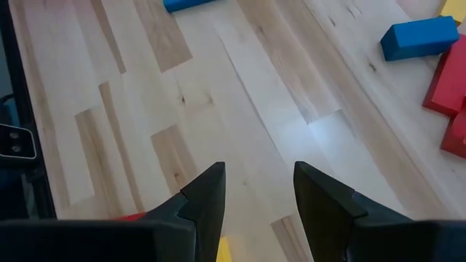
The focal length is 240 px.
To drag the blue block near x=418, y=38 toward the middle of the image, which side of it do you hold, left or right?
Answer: left
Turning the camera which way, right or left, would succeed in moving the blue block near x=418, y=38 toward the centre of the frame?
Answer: right
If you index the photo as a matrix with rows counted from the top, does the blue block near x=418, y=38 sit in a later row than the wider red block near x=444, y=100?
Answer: no
